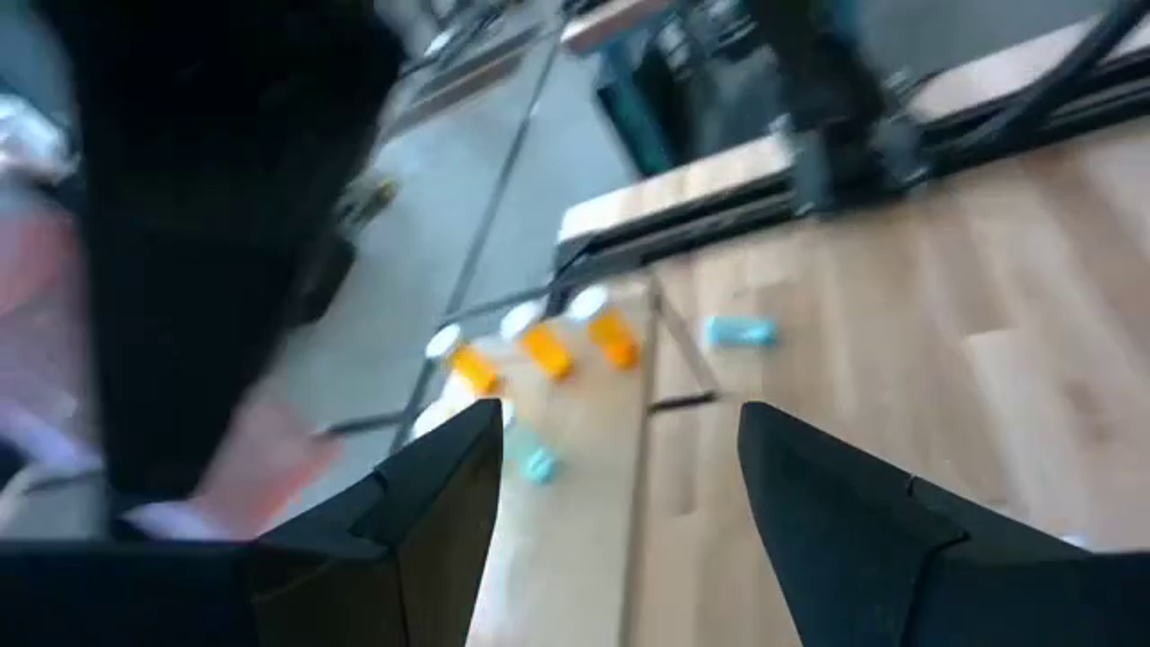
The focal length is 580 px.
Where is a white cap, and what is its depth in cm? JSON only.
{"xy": [525, 315], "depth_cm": 41.5}
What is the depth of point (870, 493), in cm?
7.1
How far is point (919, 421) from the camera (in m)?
0.433
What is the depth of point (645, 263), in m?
0.727
